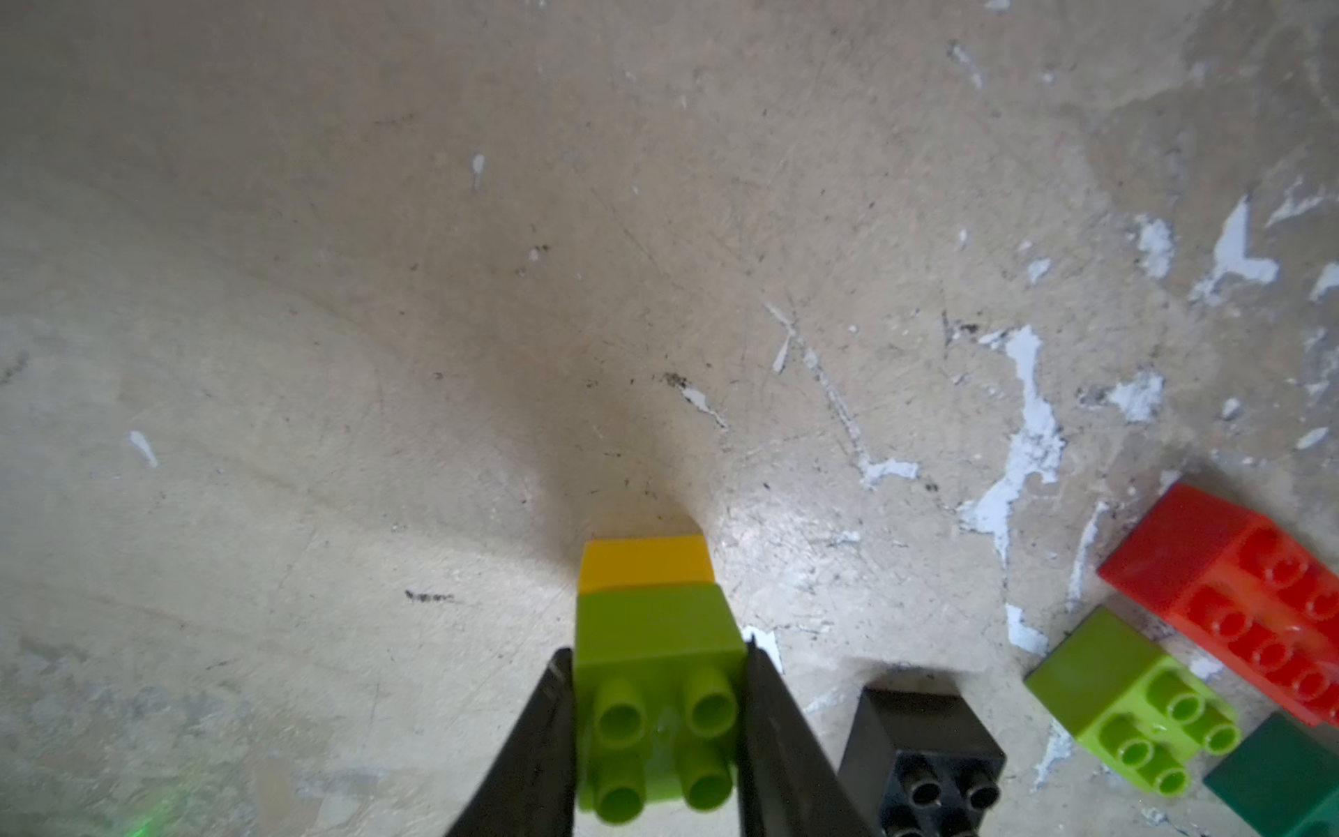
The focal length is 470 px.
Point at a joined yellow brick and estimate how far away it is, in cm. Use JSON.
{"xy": [644, 562], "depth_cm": 11.3}
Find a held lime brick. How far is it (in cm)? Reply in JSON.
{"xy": [657, 725], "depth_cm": 8.4}
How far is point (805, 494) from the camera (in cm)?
12.3
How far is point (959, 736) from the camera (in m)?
0.13
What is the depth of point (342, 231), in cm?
10.2
